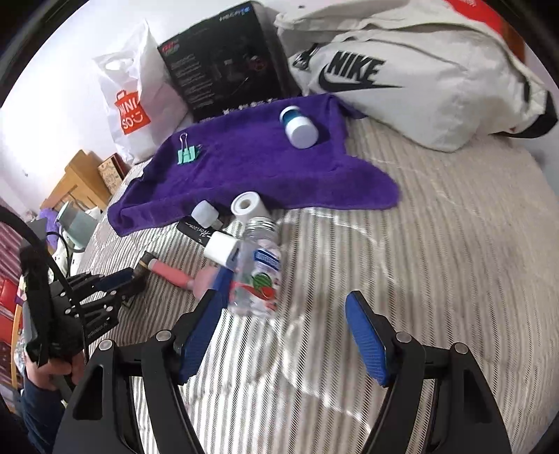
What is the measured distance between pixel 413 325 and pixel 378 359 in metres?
0.085

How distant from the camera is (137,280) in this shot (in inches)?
8.20

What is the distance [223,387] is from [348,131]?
329 mm

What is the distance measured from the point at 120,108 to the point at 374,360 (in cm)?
56.2

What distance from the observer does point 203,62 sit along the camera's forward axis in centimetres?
28.7

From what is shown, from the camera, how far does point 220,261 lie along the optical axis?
7.04 inches

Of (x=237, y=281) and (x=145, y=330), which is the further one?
(x=145, y=330)

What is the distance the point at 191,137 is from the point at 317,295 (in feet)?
1.220

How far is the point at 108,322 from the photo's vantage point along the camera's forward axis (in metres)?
0.140

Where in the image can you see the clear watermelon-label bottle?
(258,275)

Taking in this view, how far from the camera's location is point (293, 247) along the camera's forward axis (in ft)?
0.629

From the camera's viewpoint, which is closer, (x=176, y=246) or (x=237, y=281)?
(x=237, y=281)

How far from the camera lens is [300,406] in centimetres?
11.6

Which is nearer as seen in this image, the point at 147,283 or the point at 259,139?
the point at 147,283

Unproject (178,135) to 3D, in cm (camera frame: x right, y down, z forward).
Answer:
(-21.3, -20.7, 36.2)

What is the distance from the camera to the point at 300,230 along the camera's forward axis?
0.656ft

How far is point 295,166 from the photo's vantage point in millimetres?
245

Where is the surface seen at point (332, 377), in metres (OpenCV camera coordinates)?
(0.034, 0.097, 0.124)
